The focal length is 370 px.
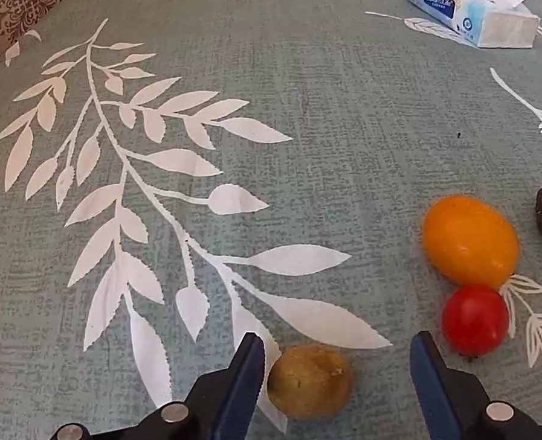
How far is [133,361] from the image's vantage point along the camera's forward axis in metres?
0.133

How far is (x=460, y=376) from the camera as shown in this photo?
80 mm

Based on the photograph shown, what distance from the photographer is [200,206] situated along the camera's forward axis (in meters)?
0.179

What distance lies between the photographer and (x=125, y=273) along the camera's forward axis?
157mm

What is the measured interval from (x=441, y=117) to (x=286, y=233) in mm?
136

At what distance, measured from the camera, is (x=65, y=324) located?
5.60 inches

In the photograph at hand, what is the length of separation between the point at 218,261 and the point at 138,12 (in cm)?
31.3

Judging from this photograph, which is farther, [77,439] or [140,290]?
[140,290]

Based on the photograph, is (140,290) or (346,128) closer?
(140,290)

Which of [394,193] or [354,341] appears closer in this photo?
[354,341]

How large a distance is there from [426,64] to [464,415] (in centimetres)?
26.4

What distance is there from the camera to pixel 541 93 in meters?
0.243

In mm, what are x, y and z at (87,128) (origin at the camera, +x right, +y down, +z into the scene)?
(-121, -60, 217)

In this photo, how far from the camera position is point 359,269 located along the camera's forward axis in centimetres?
15.6

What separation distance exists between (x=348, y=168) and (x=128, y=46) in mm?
225

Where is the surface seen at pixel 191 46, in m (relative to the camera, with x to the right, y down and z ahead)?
(-0.068, -0.138, 0.272)

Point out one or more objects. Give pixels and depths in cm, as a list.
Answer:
- tissue box [471, 6]: 26.5 cm
- lemon [469, 240]: 12.9 cm
- tomato [474, 319]: 11.8 cm

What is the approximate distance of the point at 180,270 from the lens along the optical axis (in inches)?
6.26
